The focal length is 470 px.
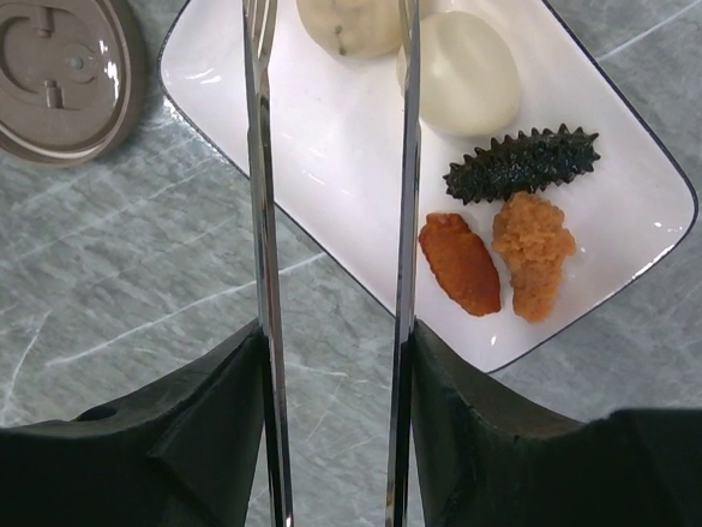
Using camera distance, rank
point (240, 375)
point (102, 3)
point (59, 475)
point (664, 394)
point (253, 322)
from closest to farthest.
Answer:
point (59, 475) < point (240, 375) < point (253, 322) < point (102, 3) < point (664, 394)

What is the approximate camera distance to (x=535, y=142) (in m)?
0.23

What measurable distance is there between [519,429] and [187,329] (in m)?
0.29

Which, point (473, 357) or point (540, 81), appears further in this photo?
point (473, 357)

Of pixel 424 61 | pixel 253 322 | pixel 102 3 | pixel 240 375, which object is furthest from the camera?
pixel 102 3

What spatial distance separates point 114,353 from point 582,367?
0.32m

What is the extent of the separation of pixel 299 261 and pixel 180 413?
0.22 metres

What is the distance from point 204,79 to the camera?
240 mm

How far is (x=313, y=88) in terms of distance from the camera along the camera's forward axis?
9.68 inches

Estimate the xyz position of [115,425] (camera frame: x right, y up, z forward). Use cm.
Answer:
(-3.3, -2.3, 6.5)

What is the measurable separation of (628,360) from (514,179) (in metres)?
0.15

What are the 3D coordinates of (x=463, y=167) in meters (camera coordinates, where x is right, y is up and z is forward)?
(0.058, 0.049, 0.244)

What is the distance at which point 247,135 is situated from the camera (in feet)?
0.81

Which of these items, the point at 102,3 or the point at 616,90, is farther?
the point at 102,3

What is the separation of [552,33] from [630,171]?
0.252 feet

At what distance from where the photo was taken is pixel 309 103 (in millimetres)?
249

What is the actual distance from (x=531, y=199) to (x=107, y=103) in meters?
0.23

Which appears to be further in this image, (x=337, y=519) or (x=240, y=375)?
(x=337, y=519)

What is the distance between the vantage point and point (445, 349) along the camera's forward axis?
0.372ft

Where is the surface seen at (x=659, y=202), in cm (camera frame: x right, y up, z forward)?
(15.2, 3.0, 22.9)

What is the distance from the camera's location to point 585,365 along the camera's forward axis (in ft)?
0.97

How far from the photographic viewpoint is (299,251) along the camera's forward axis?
291 mm

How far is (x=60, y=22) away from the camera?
254mm
